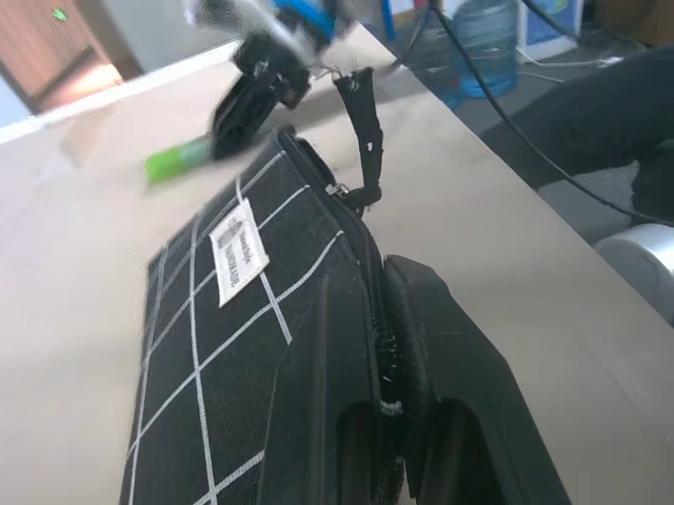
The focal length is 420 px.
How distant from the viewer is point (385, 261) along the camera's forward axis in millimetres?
104

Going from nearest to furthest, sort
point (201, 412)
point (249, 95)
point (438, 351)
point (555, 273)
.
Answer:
point (438, 351), point (201, 412), point (555, 273), point (249, 95)

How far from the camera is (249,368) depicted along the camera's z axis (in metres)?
0.13

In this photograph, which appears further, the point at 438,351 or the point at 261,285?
the point at 261,285

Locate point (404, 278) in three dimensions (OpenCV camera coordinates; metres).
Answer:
(0.013, 0.005, 0.082)

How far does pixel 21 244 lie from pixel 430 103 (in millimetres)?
402

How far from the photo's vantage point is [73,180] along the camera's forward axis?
47.4cm

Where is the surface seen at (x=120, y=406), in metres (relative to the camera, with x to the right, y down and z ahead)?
(-0.112, 0.079, 0.212)

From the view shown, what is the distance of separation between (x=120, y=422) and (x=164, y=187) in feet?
0.75

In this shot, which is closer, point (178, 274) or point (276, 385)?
point (276, 385)

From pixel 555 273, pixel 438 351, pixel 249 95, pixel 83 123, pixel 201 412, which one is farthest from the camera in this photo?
pixel 83 123

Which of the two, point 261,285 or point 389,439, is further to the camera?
point 261,285

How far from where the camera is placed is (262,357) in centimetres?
12.6

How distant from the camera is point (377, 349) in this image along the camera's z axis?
7.2cm

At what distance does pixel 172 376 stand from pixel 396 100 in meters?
0.29

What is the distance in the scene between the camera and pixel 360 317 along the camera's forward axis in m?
0.07

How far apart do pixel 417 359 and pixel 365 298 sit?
17 mm

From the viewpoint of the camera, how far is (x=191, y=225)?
227 millimetres

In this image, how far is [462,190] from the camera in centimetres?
24.8

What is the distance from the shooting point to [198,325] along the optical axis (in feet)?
0.53

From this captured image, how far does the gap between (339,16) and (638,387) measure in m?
0.31

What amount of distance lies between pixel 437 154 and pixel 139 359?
0.23 metres

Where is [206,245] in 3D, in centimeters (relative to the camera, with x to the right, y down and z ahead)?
(-6.1, -0.4, 19.5)
